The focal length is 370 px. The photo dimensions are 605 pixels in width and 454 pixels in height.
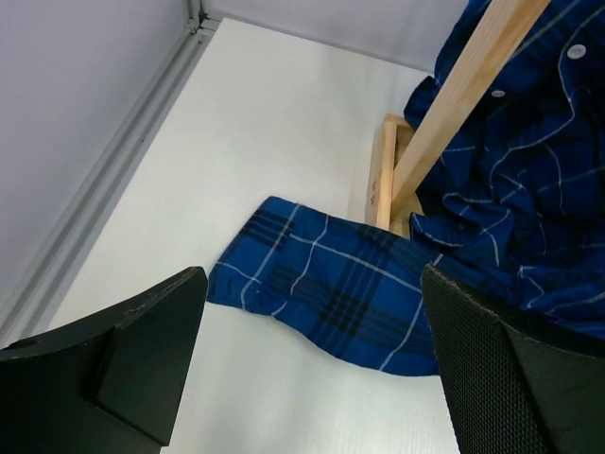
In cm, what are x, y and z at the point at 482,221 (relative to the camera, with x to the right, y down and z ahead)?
(20.2, -0.7, 42.4)

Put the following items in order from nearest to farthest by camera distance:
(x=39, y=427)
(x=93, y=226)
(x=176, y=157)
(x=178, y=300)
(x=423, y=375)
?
(x=39, y=427)
(x=178, y=300)
(x=423, y=375)
(x=93, y=226)
(x=176, y=157)

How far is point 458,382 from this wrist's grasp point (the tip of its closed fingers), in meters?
0.065

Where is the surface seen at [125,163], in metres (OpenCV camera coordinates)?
(-0.230, -0.081, 0.464)

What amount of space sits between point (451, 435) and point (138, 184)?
0.435 metres

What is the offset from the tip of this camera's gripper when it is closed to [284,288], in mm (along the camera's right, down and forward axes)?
(-25, 44, 233)

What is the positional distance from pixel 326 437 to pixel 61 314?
0.922 ft

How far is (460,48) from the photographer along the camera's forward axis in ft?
1.332

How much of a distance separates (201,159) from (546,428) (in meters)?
0.461

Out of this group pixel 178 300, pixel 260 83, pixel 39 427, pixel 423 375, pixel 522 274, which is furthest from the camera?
pixel 260 83

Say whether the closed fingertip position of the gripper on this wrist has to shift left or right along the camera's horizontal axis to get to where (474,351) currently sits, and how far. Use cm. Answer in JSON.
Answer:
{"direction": "right", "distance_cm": 4.4}

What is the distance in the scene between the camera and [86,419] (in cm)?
7.4

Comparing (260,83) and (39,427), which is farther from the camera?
(260,83)

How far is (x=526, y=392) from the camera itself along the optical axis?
0.075m

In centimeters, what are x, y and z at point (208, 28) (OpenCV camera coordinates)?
(-17.1, -34.3, 63.2)

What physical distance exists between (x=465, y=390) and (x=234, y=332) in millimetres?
299

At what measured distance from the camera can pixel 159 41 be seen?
0.562 m

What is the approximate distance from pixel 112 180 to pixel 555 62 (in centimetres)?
48.1

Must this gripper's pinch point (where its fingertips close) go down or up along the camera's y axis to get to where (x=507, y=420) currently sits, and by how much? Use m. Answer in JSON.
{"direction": "down", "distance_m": 0.024}

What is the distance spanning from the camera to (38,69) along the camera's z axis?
0.352 meters

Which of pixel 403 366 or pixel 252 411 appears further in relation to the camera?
pixel 252 411

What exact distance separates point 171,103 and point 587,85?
493 mm

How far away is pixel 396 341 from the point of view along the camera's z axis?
335mm

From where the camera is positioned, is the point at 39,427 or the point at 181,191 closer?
the point at 39,427

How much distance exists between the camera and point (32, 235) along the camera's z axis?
0.400 metres

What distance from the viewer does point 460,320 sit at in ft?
0.354

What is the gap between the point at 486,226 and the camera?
420 mm
